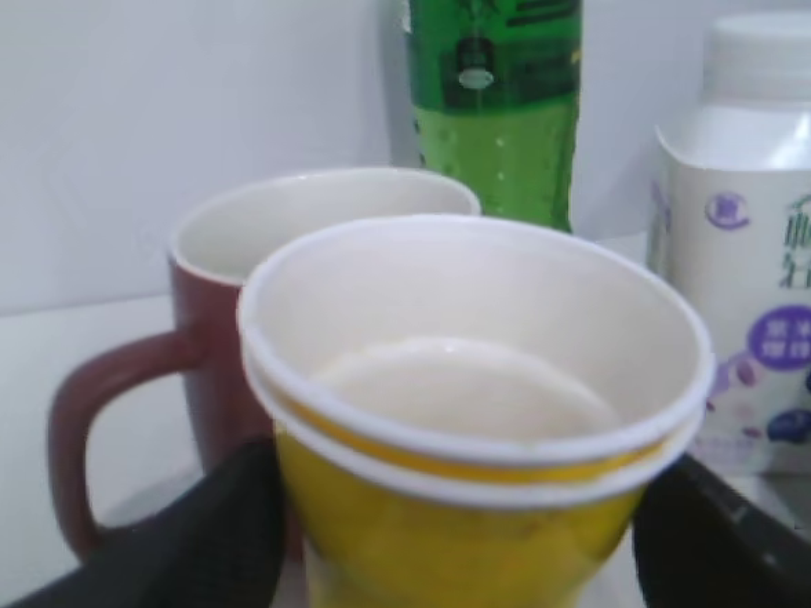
Query: If the gripper were lined up over the bottle seen at <494, 62> but meant to reach the cup seen at <235, 230>, which way should it shift in the image, right or left?
Result: left
Query: If the photo were a map with north at the top, would the bottle seen at <494, 62> be north of the cup seen at <235, 230>?
Result: yes
Query: Compared with the left side of the image, does the right side show less or more of the cup seen at <235, 230>?
Result: less
